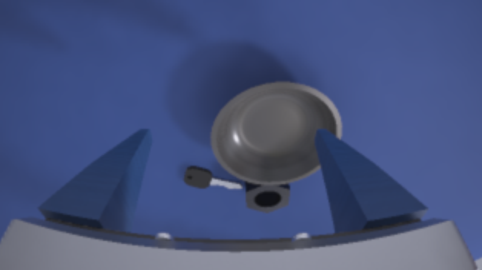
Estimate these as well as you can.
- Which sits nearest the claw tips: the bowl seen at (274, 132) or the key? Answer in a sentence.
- The bowl, it's closer.
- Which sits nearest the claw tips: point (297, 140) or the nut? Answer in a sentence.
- Point (297, 140), it's closer.
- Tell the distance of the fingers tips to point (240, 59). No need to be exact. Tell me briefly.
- Looks like 2 in.
